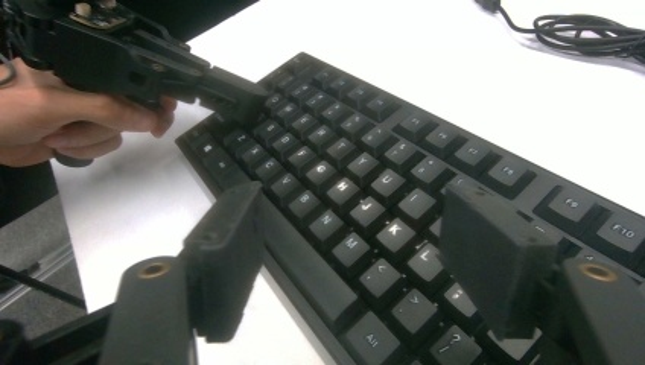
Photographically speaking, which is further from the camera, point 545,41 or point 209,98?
point 545,41

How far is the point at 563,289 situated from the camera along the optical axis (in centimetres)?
6.2

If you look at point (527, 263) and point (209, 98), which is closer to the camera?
point (527, 263)

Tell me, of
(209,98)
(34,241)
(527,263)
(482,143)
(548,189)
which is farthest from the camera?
(34,241)

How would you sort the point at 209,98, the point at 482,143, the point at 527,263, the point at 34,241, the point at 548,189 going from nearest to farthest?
the point at 527,263
the point at 548,189
the point at 482,143
the point at 209,98
the point at 34,241

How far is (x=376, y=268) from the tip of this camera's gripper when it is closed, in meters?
0.05

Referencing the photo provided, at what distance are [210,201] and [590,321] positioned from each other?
8.10 inches

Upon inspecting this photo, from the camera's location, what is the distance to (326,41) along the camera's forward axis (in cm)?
31.6

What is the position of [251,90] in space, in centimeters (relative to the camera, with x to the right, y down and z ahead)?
(-4.6, -6.1, 21.8)

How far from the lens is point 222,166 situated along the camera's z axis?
21.2 centimetres

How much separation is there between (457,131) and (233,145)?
140mm

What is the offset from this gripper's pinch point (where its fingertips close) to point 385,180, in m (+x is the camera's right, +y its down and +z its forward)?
(0.024, -0.008, 0.058)

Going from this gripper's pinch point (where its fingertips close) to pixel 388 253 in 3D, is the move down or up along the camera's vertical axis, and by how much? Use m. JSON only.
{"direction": "down", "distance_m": 0.025}

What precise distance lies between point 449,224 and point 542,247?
0.03 metres

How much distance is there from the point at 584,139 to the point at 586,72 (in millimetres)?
63

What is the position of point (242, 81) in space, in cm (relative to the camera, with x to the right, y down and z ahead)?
(-5.3, -6.8, 22.2)

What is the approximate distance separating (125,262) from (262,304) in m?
0.10

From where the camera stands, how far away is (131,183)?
25.3 cm

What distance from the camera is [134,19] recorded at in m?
0.21

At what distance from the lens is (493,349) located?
0.12 metres

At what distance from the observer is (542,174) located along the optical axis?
15.3 cm

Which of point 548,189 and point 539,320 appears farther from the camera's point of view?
point 548,189

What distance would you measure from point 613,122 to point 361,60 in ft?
0.58

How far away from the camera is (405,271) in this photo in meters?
0.14

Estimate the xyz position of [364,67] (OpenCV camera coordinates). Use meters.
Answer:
(0.035, -0.096, 0.275)

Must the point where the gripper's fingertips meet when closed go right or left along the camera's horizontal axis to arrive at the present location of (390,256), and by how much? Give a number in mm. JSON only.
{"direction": "right", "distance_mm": 22}

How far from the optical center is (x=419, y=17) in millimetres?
305
